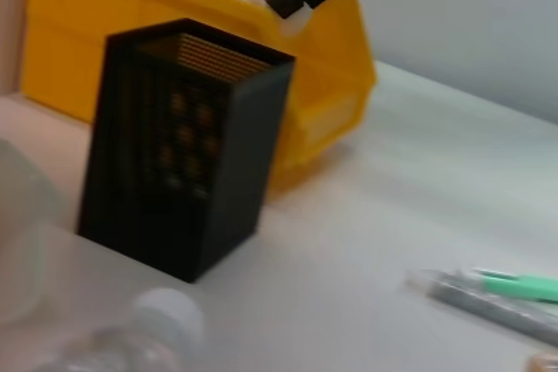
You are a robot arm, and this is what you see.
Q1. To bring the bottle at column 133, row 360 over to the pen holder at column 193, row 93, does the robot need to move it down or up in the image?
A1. Up

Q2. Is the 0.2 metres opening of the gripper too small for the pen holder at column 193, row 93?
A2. No

